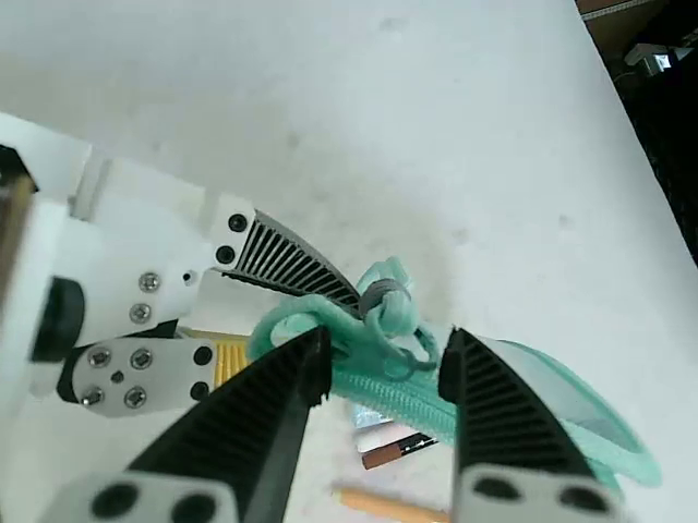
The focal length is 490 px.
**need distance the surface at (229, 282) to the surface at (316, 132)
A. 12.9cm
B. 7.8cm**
A

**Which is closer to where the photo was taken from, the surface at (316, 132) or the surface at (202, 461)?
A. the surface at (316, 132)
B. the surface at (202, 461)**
B

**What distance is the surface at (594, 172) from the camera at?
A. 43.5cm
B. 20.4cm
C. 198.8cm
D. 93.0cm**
A

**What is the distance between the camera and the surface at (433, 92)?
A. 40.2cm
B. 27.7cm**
A

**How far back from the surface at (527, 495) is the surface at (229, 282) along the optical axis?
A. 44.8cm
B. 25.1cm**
B

